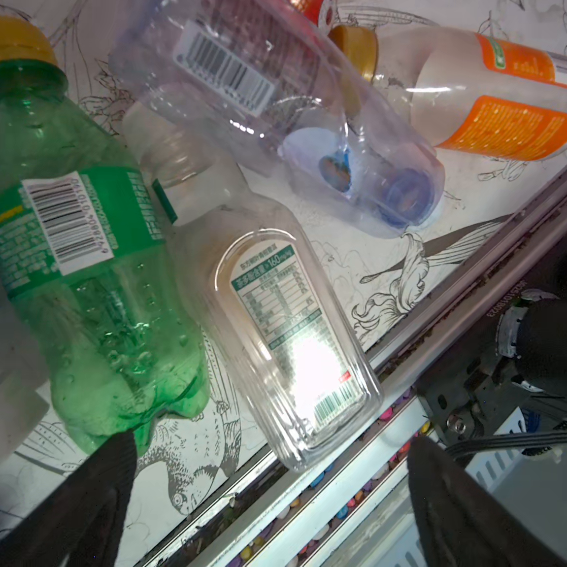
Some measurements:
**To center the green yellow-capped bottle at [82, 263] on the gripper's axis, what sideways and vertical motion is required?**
Move 0.066 m to the left and 0.037 m up.

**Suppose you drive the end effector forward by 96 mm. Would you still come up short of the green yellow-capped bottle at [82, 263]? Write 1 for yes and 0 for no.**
0

